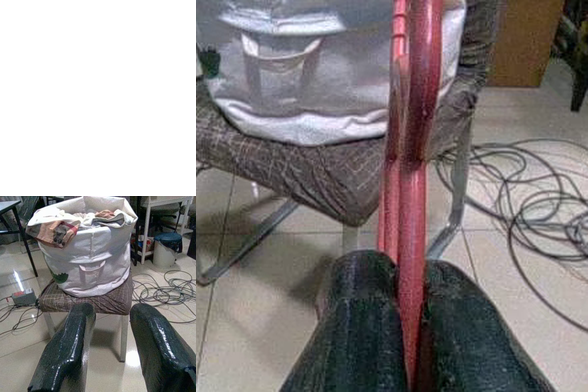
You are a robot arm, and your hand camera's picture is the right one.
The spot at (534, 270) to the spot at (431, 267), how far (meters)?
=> 1.049 meters
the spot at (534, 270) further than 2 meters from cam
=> no
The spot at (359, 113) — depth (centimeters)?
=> 70.5 centimeters
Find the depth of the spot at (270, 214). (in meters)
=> 1.155 meters
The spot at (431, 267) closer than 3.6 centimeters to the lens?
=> no
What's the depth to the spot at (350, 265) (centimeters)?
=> 8.5 centimeters
